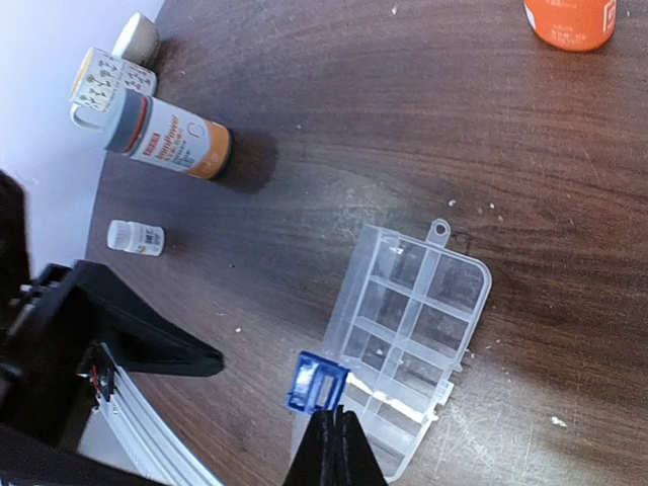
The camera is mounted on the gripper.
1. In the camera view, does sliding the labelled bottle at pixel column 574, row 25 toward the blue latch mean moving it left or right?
Left.
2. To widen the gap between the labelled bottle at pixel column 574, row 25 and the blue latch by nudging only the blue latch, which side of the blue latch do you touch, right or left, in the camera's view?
Right.
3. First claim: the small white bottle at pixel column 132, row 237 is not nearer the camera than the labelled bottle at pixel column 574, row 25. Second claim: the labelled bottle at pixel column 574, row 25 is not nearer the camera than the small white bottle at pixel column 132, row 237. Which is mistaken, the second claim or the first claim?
The second claim.
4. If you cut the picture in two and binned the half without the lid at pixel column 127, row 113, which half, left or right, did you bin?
Right.
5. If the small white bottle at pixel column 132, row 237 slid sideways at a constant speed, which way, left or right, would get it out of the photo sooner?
Left.
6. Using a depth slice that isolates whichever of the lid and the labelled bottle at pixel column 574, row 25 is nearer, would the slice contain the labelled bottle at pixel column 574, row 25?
Yes.
